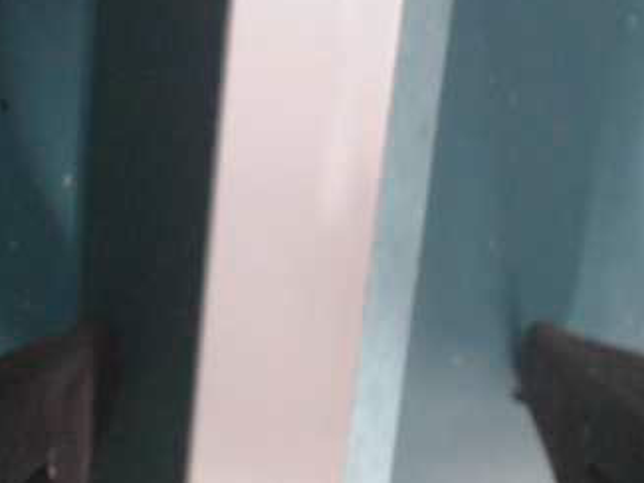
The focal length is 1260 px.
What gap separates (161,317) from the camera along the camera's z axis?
133 millimetres

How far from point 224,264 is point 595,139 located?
6.1 centimetres

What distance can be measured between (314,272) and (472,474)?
0.06 m

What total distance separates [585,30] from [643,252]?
3.0 centimetres

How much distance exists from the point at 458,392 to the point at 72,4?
0.07 meters

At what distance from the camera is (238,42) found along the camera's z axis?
115 millimetres

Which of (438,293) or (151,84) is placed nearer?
(151,84)

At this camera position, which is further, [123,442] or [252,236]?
[123,442]

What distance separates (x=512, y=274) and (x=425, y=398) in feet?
0.07

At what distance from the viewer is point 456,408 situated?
0.17 m

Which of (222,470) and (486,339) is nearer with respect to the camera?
(222,470)

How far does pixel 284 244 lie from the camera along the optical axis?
12.0cm

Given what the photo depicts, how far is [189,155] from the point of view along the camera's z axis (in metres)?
0.12

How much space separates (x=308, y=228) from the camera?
120 mm

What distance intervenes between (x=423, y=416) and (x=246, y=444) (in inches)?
1.96

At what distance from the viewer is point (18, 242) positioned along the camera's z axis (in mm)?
153

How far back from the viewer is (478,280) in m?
0.16

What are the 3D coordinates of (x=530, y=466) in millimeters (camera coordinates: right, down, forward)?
(28, 31, 172)

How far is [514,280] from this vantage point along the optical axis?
16.4 cm

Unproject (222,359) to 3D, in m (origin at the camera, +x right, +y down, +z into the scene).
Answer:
(-0.010, 0.011, 0.121)

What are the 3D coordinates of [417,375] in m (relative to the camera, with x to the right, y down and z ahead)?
(0.013, 0.018, 0.167)
